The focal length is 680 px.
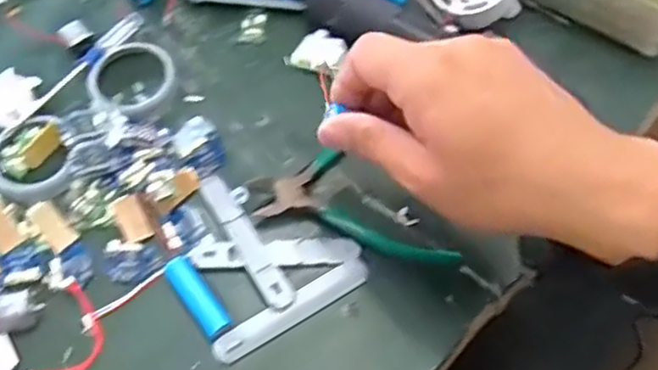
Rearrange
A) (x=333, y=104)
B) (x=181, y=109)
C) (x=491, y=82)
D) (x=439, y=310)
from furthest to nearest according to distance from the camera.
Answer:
(x=181, y=109)
(x=439, y=310)
(x=333, y=104)
(x=491, y=82)

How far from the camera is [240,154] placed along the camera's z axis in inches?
16.63

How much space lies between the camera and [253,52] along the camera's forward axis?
0.463 m

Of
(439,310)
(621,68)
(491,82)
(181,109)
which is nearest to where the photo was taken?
(491,82)

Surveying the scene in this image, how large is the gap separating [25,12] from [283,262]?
260mm

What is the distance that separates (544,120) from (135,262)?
233 millimetres

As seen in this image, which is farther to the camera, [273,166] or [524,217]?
[273,166]

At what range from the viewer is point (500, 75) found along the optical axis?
29.6 cm

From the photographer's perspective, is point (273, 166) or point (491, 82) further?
point (273, 166)

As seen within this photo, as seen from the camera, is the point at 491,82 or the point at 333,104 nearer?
the point at 491,82

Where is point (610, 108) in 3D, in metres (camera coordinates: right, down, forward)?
(0.201, -0.056, 0.510)

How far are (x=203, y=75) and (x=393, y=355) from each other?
0.214 metres

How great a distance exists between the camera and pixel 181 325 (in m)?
0.372

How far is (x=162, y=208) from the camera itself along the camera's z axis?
0.398 meters

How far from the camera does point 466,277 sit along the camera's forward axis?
15.64 inches

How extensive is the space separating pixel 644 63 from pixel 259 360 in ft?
1.085

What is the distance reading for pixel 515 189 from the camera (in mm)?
299

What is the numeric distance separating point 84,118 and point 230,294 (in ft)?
0.471

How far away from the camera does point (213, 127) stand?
0.426m

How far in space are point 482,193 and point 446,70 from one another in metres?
0.056

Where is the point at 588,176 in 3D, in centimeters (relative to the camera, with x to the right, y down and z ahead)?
(10.5, -0.4, 29.2)

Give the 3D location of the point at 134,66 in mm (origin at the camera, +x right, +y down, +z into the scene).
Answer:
(-134, -81, 449)

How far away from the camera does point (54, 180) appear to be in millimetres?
397
